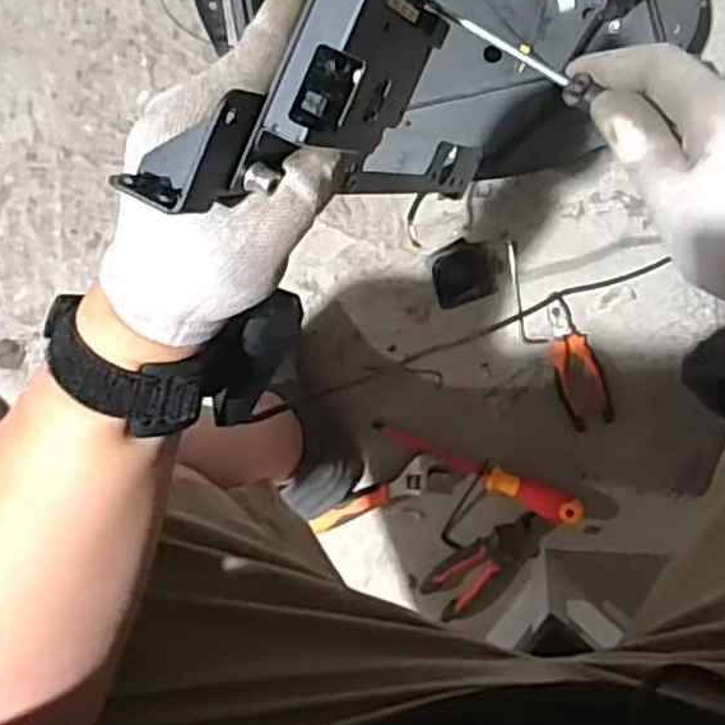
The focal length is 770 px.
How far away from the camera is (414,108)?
0.767 metres

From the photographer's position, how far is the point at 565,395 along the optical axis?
89.5cm

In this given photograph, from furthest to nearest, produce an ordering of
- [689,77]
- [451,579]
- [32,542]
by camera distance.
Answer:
[451,579] → [32,542] → [689,77]

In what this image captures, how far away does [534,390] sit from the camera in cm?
90.5

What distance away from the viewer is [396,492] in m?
0.935

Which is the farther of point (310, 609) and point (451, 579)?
point (451, 579)

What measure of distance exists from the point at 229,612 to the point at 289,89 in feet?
1.017

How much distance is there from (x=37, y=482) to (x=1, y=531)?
0.075 feet

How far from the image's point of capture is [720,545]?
0.522 meters

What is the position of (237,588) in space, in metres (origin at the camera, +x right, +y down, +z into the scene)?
(-0.061, 0.114, 0.474)

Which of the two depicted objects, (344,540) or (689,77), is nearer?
(689,77)

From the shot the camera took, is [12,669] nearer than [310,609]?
Yes

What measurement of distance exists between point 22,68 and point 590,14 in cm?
73.3

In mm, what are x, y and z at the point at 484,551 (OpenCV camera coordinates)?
(146, 200, 920)

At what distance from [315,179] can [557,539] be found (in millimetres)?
711

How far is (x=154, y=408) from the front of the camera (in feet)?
1.154

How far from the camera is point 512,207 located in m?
0.908

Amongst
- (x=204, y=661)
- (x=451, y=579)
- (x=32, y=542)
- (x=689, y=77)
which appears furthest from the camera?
(x=451, y=579)

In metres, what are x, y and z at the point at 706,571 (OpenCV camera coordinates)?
(0.232, 0.135, 0.526)

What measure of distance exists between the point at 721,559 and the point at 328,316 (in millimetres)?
544

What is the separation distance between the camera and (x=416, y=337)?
92.9 cm

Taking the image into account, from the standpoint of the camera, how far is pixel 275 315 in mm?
384

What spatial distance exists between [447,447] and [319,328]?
0.674 ft
